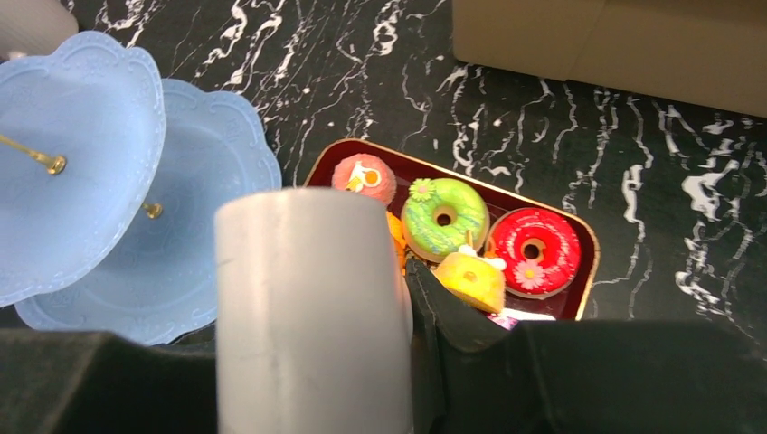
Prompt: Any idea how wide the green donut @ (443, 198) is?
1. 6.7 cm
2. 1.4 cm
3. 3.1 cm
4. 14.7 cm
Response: 1.

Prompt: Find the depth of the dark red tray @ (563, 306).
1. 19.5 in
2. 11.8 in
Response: 2.

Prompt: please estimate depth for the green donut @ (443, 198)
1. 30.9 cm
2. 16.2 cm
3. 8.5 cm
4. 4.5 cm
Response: 1.

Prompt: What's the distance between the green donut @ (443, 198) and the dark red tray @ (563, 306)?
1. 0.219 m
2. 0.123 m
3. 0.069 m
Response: 2.

